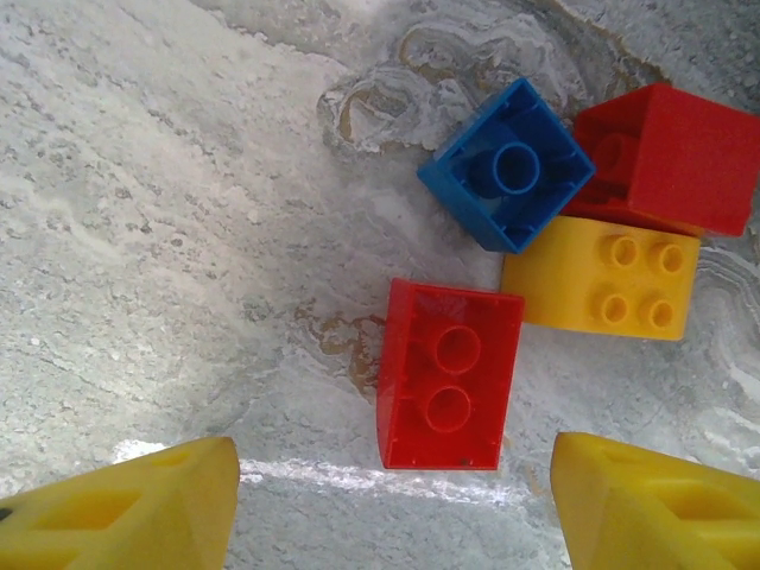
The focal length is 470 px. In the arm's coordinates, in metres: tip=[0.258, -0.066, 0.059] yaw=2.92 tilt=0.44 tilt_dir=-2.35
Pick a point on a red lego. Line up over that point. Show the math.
Red lego: pixel (449, 349)
Where the gripper would land: (354, 391)
Gap right in the picture ~ 0.023 m
Gap up in the picture ~ 0.015 m
Picture right, in the arm's axes = (cos(yaw), sin(yaw)) = (cos(2.92), sin(2.92)) = (-0.976, 0.220)
Picture up, in the arm's axes = (-sin(yaw), cos(yaw)) = (-0.220, -0.976)
Move = gap right * picture right + gap up * picture up = 0.023 * (-0.976, 0.220) + 0.015 * (-0.220, -0.976) = (-0.026, -0.010) m
Goal = tip + move = (0.258, -0.066) + (-0.026, -0.010) = (0.232, -0.076) m
Length of the move = sqrt((-0.026)**2 + (-0.010)**2) = 0.028 m
Lined up already (within 0.02 m)? 0.028 >= 0.02, so no
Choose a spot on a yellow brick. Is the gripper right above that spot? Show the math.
Yellow brick: pixel (589, 276)
Where the gripper would land: (354, 391)
Gap right in the picture ~ 0.063 m
Gap up in the picture ~ 0.035 m
Picture right, in the arm's axes = (cos(yaw), sin(yaw)) = (cos(2.92), sin(2.92)) = (-0.976, 0.220)
Picture up, in the arm's axes = (-sin(yaw), cos(yaw)) = (-0.220, -0.976)
Move = gap right * picture right + gap up * picture up = 0.063 * (-0.976, 0.220) + 0.035 * (-0.220, -0.976) = (-0.069, -0.020) m
Goal = tip + move = (0.258, -0.066) + (-0.069, -0.020) = (0.189, -0.086) m
Length of the move = sqrt((-0.069)**2 + (-0.020)**2) = 0.072 m
Lined up (within 0.02 m)? 0.072 >= 0.02, so no
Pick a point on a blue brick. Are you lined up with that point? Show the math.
Blue brick: pixel (511, 169)
Where the gripper would land: (354, 391)
Gap right in the picture ~ 0.040 m
Gap up in the picture ~ 0.063 m
Picture right, in the arm's axes = (cos(yaw), sin(yaw)) = (cos(2.92), sin(2.92)) = (-0.976, 0.220)
Picture up, in the arm's axes = (-sin(yaw), cos(yaw)) = (-0.220, -0.976)
Move = gap right * picture right + gap up * picture up = 0.040 * (-0.976, 0.220) + 0.063 * (-0.220, -0.976) = (-0.053, -0.053) m
Goal = tip + move = (0.258, -0.066) + (-0.053, -0.053) = (0.205, -0.119) m
Length of the move = sqrt((-0.053)**2 + (-0.053)**2) = 0.075 m
Lined up (within 0.02 m)? 0.075 >= 0.02, so no
